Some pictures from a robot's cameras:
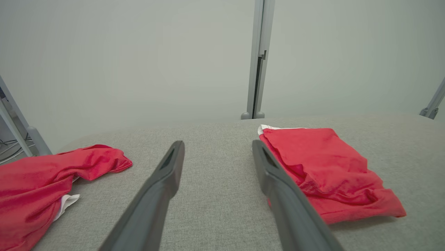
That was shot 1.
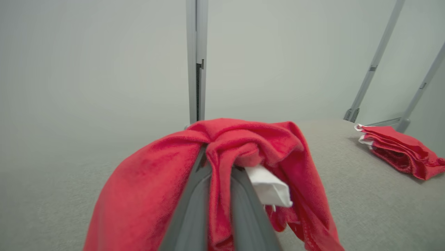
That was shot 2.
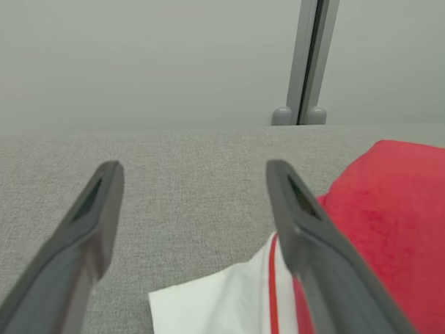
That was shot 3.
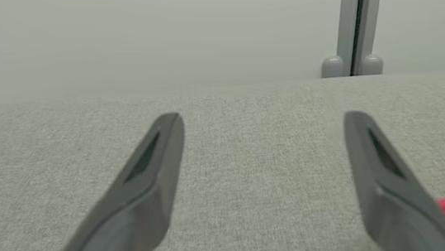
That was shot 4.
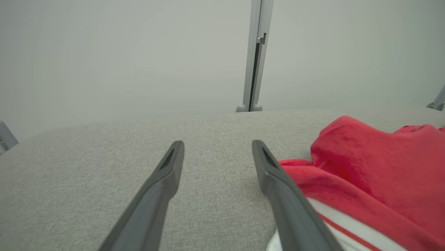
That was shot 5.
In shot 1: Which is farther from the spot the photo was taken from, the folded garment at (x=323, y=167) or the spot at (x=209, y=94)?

The spot at (x=209, y=94)

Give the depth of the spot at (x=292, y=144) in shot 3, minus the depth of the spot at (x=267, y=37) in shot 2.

-279mm

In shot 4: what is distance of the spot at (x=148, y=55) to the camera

709mm

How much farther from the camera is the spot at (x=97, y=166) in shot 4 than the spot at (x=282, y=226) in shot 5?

232mm

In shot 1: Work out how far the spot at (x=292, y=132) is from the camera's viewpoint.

290mm

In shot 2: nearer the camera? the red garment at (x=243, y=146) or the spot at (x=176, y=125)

The red garment at (x=243, y=146)

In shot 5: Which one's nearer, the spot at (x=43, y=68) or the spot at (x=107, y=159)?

The spot at (x=107, y=159)

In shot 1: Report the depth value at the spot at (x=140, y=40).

602mm

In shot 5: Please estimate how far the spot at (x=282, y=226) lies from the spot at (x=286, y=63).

693mm

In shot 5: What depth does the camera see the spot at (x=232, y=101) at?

709mm

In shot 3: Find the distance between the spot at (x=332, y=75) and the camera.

721mm

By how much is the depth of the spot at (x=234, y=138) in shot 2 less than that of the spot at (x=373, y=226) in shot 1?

113mm

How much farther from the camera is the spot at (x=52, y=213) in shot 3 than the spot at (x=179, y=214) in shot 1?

52mm

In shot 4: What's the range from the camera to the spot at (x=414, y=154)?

269mm

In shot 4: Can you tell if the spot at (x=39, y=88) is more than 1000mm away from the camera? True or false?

False

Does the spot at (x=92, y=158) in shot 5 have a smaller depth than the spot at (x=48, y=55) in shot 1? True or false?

True

